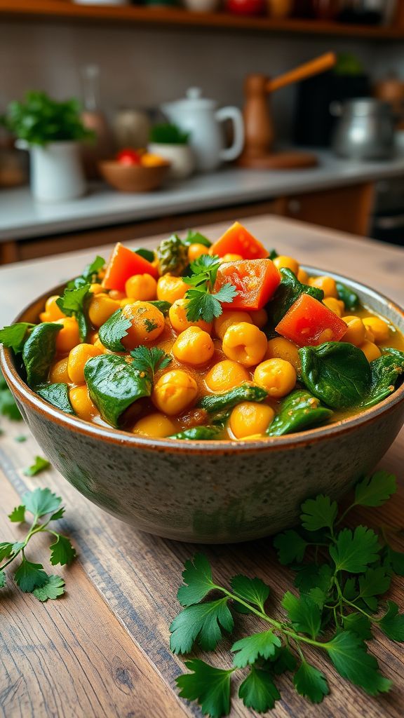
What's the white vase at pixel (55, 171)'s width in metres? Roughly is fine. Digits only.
0.1
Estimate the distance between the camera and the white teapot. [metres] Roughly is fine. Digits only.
2.0
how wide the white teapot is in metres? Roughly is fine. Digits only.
0.2
